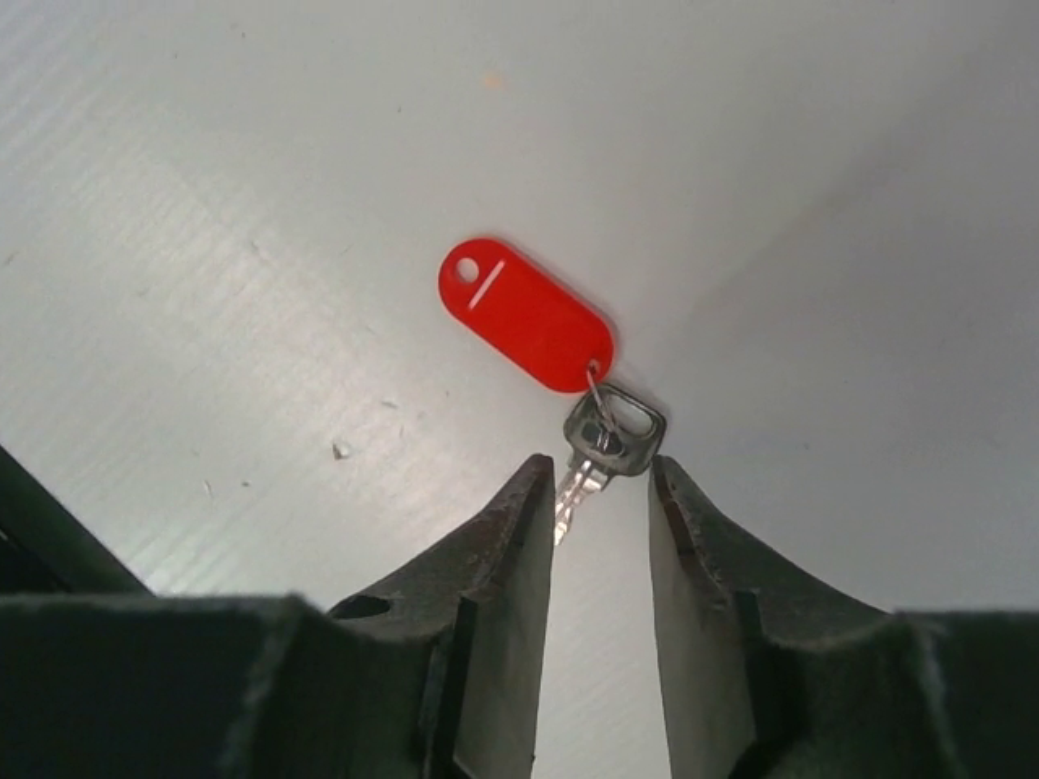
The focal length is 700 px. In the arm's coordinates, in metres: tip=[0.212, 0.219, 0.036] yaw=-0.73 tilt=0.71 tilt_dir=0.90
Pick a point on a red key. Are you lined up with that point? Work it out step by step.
Red key: at (499, 292)
Where the gripper would land if lowered vertically: (606, 432)
Gap right in the image ≈ -0.026 m
Gap up in the image ≈ 0.035 m
Image right, in the arm's axes = (cos(yaw), sin(yaw)) = (cos(-0.73), sin(-0.73)) = (0.745, -0.667)
Image up, in the arm's axes = (-sin(yaw), cos(yaw)) = (0.667, 0.745)
Move = gap right × image right + gap up × image up = -0.026 × (0.745, -0.667) + 0.035 × (0.667, 0.745) = (0.004, 0.043) m
Target = tip + move = (0.212, 0.219) + (0.004, 0.043) = (0.216, 0.262) m
Length of the move = √(0.004² + 0.043²) = 0.043 m
Lined up (within 0.02 m)? 0.043 ≥ 0.02, so no
